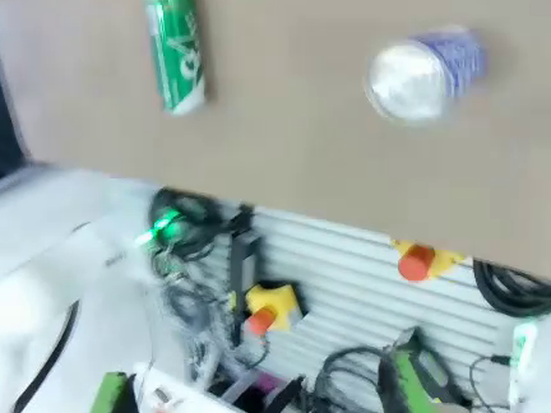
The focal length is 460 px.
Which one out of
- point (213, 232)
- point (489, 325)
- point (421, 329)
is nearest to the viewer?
point (489, 325)

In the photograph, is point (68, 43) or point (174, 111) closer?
point (174, 111)

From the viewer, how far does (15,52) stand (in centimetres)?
74.0

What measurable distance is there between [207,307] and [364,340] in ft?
1.166

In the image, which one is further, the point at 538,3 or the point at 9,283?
the point at 9,283

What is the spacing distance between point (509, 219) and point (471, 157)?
0.226ft

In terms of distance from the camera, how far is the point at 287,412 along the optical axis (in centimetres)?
90.8

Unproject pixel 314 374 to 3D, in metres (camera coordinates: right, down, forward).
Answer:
(0.080, 0.336, 0.882)

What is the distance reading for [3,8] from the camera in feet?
2.302

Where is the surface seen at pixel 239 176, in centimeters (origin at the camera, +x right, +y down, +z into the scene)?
(-4.5, -3.7, 56.4)

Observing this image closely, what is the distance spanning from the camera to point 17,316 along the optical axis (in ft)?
2.149

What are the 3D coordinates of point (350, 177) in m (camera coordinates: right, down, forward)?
(0.077, -0.030, 0.473)

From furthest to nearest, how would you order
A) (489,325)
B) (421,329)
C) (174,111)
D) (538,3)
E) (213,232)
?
(213,232) → (421,329) → (489,325) → (174,111) → (538,3)

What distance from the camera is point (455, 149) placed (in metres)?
0.393

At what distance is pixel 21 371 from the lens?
69.3 centimetres

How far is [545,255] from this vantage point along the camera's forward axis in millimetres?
379

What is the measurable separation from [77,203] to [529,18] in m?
1.754

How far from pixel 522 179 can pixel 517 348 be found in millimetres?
300

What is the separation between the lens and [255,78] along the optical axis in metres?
0.482

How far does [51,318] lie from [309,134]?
53.3 cm

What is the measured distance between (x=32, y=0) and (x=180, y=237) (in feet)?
1.693

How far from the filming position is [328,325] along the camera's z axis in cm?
79.7

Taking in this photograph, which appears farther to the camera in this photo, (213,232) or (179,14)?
(213,232)
